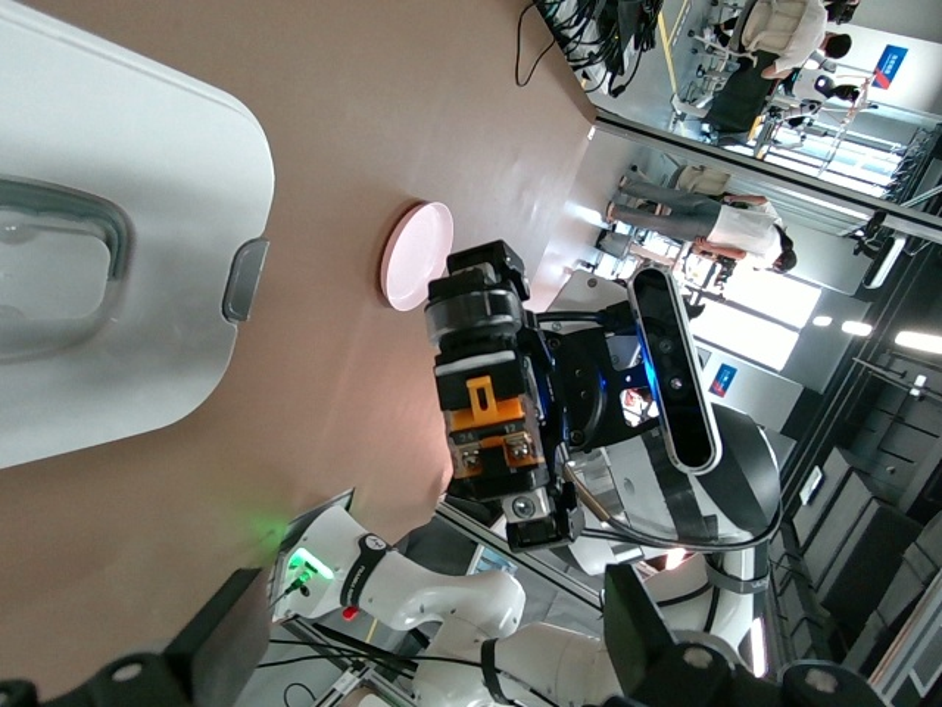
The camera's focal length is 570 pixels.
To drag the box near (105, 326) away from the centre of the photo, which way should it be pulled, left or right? Left
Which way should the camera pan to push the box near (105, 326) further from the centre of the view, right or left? Right
